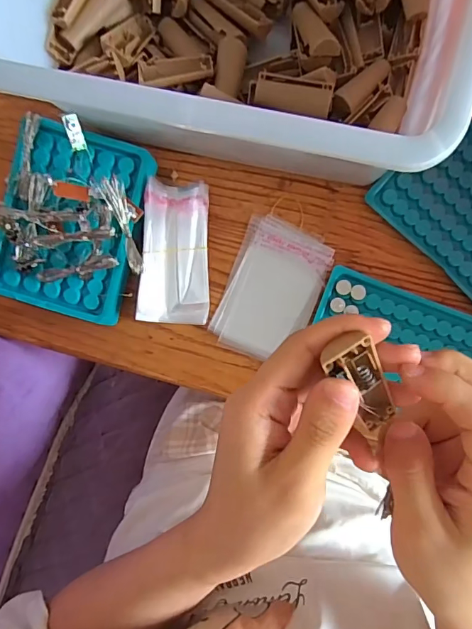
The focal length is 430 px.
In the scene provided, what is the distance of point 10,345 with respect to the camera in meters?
0.39

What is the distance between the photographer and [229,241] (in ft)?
1.18

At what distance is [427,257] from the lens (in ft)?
1.09

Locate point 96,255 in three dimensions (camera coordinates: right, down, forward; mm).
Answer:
(-99, -40, 331)

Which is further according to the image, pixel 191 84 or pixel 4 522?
pixel 4 522

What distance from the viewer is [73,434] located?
477mm

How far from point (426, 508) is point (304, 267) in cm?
21.4

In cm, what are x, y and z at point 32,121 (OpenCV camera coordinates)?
(-14.2, -13.3, 34.5)

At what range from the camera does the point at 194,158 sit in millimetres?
364

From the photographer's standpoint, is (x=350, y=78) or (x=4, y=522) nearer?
(x=350, y=78)

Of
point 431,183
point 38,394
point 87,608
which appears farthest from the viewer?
point 38,394

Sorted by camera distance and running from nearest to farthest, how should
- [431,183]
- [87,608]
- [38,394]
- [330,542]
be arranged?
[87,608] < [330,542] < [431,183] < [38,394]

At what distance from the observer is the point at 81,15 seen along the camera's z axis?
32.3cm

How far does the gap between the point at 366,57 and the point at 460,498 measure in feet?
0.97

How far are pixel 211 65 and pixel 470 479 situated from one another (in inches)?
11.81

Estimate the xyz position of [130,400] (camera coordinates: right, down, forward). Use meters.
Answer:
(-0.114, 0.097, 0.478)

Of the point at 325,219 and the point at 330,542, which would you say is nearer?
the point at 330,542

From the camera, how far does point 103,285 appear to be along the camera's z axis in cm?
34.6

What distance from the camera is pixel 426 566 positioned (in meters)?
0.17

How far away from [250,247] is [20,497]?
354mm

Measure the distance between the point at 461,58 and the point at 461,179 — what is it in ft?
0.38

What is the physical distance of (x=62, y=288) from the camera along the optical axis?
0.35 meters

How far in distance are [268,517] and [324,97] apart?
0.26m
